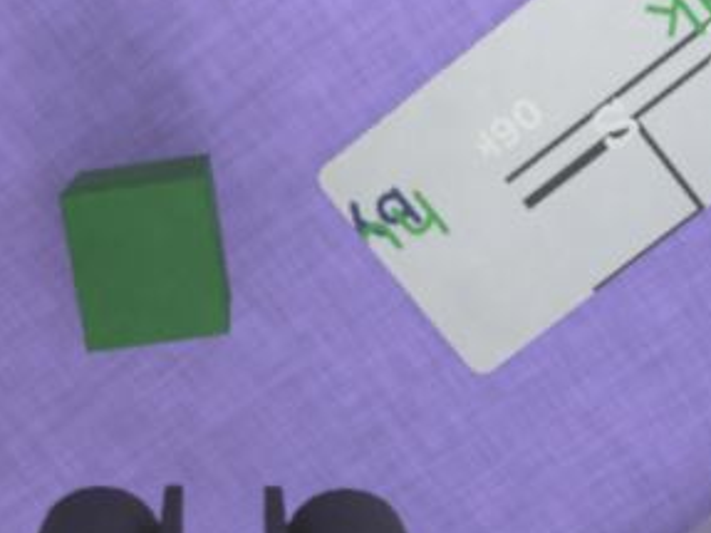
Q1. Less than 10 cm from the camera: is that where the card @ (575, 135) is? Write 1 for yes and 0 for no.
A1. 0

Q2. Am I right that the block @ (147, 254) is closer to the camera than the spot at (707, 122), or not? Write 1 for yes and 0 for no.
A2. 1

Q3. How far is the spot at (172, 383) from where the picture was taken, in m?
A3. ~0.21 m

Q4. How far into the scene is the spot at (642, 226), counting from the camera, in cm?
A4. ~21 cm

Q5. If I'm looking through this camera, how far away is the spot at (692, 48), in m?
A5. ~0.21 m

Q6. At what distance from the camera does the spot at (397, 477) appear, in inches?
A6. ~9 in

